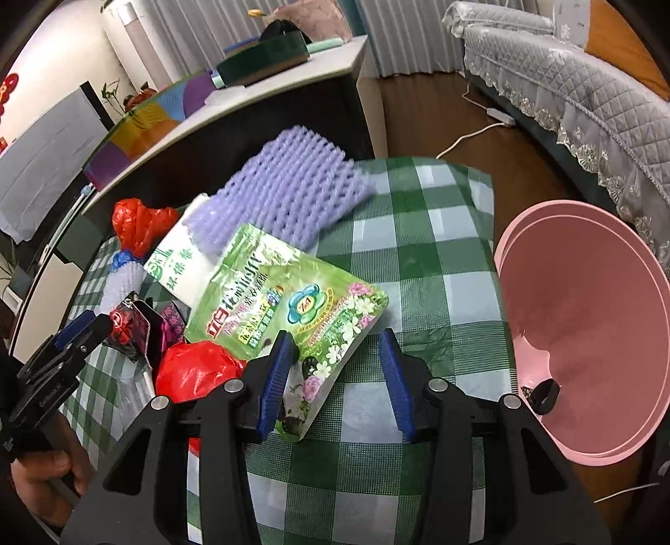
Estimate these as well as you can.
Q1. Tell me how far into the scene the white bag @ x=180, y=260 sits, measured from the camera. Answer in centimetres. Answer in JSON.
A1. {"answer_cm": 18.1}

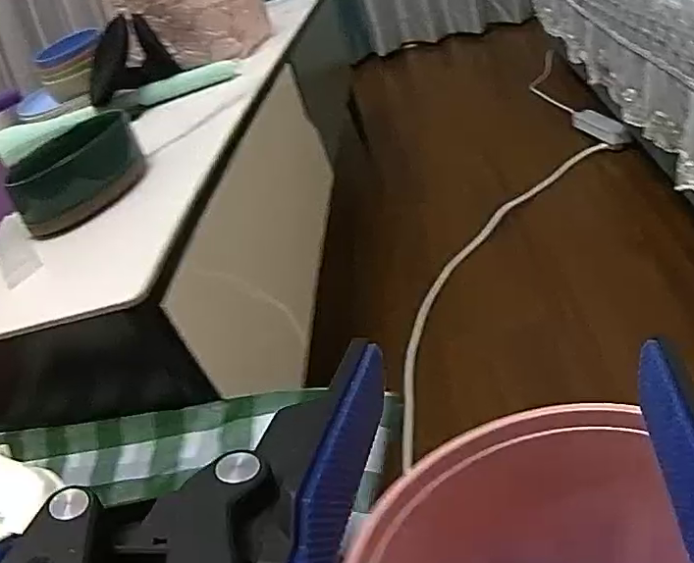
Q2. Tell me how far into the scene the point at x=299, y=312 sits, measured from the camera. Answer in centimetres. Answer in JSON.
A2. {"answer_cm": 66.6}

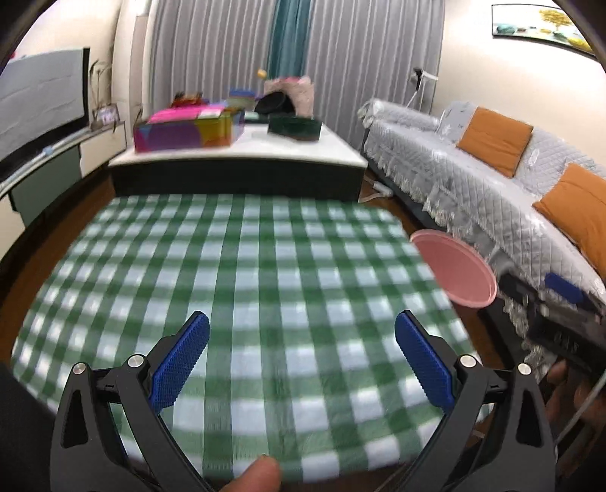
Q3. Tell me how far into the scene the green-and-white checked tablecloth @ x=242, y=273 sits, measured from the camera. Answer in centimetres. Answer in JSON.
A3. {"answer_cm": 31.5}

